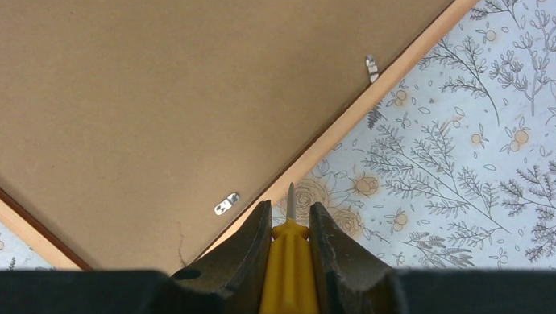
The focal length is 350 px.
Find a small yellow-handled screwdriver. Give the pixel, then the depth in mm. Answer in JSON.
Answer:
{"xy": [289, 291], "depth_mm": 88}

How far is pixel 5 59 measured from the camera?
0.283m

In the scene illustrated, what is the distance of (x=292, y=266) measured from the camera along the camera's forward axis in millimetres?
100

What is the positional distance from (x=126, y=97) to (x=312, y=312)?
0.255 metres

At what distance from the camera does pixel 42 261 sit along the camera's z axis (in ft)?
0.996

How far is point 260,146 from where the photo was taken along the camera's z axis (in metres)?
0.291

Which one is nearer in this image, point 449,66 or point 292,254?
point 292,254

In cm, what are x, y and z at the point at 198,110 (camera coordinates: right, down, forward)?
(-6.4, -3.8, 28.8)

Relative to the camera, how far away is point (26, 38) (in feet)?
0.925

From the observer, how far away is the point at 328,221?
0.115m

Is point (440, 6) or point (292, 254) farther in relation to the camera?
point (440, 6)

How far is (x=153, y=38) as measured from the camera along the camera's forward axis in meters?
0.283

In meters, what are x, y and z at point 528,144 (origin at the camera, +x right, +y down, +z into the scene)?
(0.225, -0.011, 0.301)

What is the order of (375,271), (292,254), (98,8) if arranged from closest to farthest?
(375,271)
(292,254)
(98,8)

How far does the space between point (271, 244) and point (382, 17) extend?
9.49 inches

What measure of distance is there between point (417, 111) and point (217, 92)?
171 mm

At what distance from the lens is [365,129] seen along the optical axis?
11.77 inches

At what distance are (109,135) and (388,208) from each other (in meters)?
0.243
